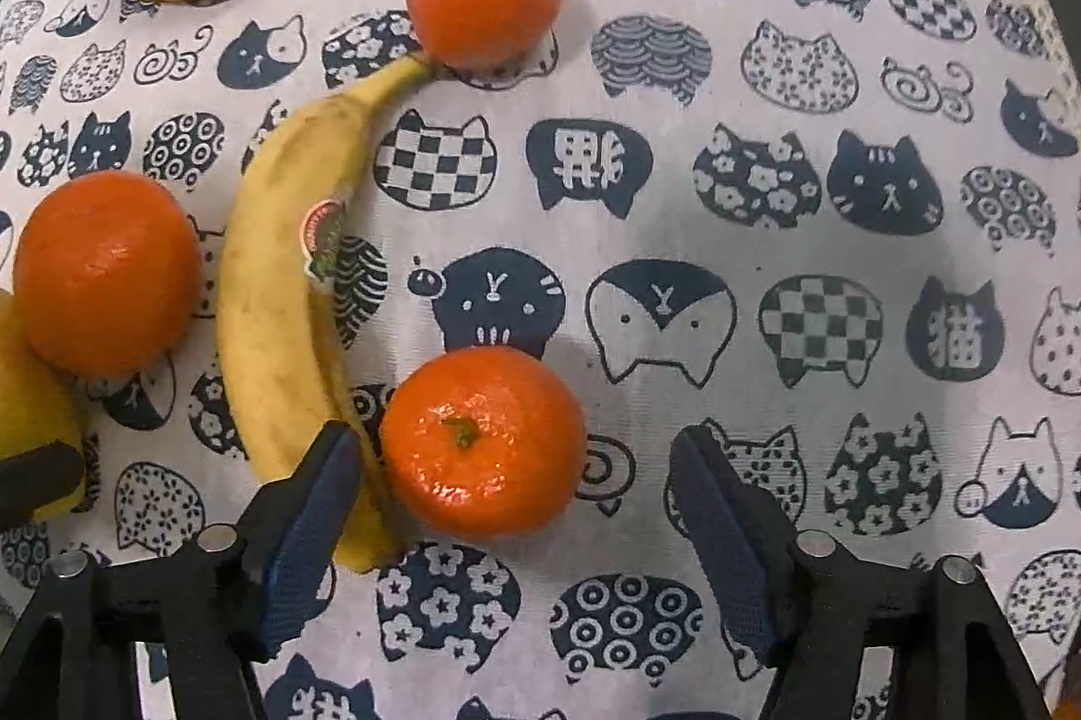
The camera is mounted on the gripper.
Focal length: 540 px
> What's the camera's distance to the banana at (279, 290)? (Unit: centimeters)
13.1 centimeters
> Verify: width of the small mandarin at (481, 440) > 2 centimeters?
yes
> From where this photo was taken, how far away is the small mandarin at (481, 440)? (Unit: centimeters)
10.6 centimeters
